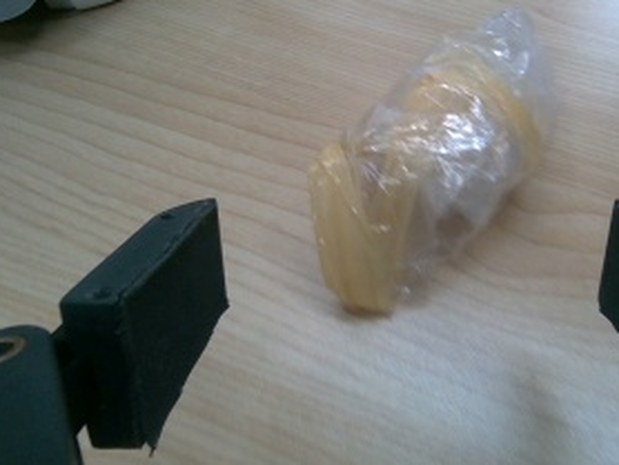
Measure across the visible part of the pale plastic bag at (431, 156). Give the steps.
Actual span ~ 4.6 cm
Opposite edges: (381, 102), (488, 218)
Span in the image = sqrt((488 - 381)**2 + (218 - 102)**2) = 158 px
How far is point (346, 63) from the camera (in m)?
0.20
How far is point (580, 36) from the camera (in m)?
0.20
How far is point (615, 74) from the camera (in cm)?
19.0
